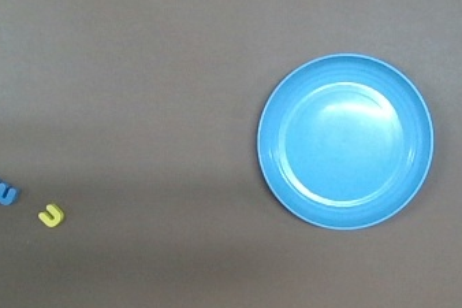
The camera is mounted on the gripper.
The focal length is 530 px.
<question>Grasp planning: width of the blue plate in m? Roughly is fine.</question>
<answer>approximately 0.20 m</answer>
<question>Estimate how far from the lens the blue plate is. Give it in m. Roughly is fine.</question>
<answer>approximately 0.61 m</answer>
